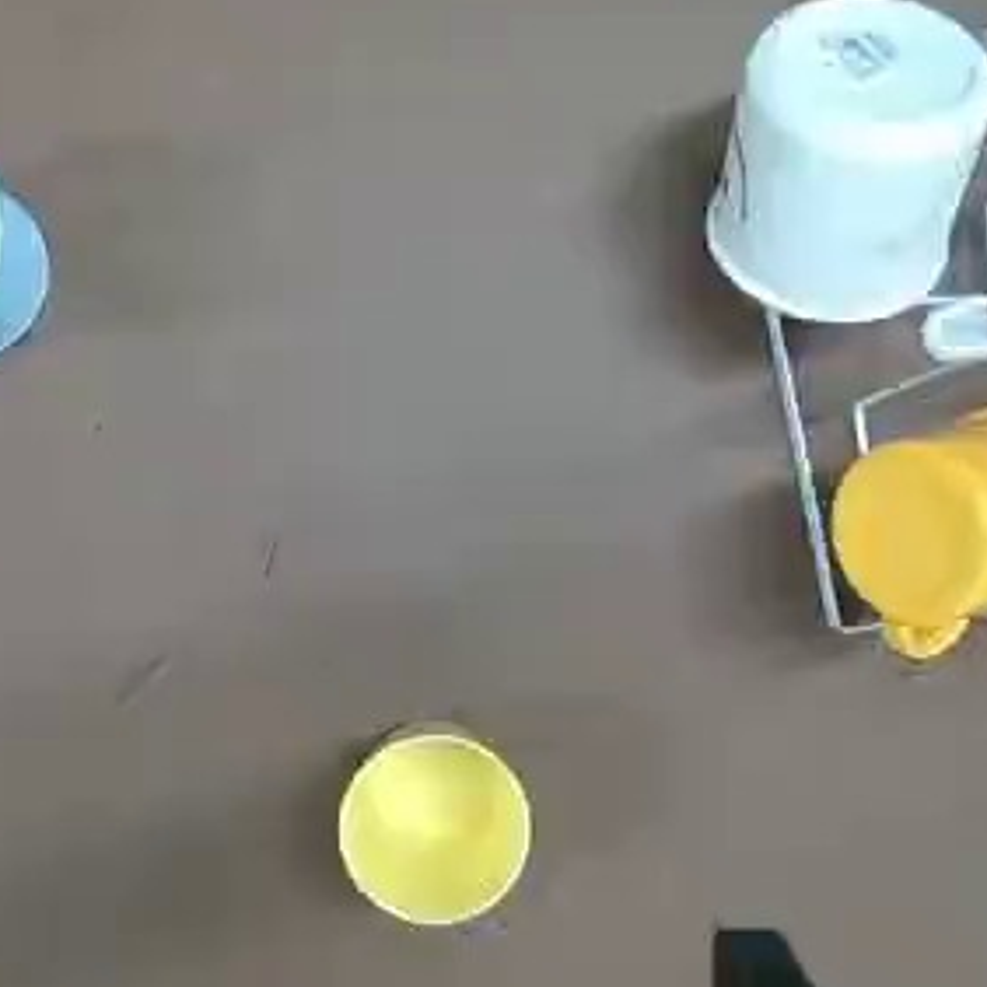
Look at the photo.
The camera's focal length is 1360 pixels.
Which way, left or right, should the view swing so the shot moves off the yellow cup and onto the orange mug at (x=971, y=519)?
Right

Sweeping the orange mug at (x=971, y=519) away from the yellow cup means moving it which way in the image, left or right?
Right

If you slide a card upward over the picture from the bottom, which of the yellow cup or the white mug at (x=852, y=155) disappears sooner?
The yellow cup

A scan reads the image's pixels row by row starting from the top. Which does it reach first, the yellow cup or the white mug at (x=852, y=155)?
The white mug

